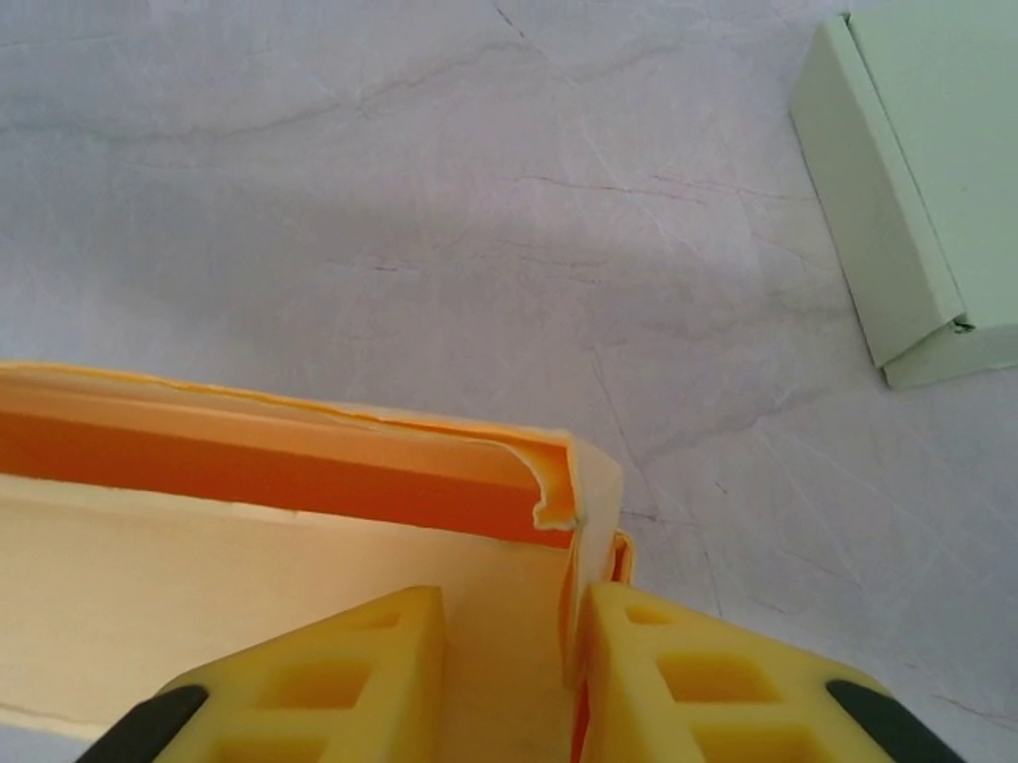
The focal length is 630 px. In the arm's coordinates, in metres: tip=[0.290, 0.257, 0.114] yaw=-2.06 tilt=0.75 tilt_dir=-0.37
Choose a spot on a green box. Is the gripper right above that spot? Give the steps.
Green box: at (907, 91)
Spot straight below the gripper: (511, 619)
Offset right in the image ≈ 0.107 m
Offset up in the image ≈ 0.134 m
Image right, in the arm's axes = (cos(yaw), sin(yaw)) = (cos(-2.06), sin(-2.06)) = (-0.470, -0.883)
Image up, in the arm's axes = (-sin(yaw), cos(yaw)) = (0.883, -0.470)
Move = offset right * image right + offset up * image up = 0.107 * (-0.470, -0.883) + 0.134 * (0.883, -0.470) = (0.068, -0.157) m
New position = tip + move = (0.290, 0.257) + (0.068, -0.157) = (0.358, 0.100) m
Distance to move = sqrt(0.068^2 + (-0.157)^2) = 0.171 m
Lined up (within 0.02 m)? 0.171 >= 0.02, so no
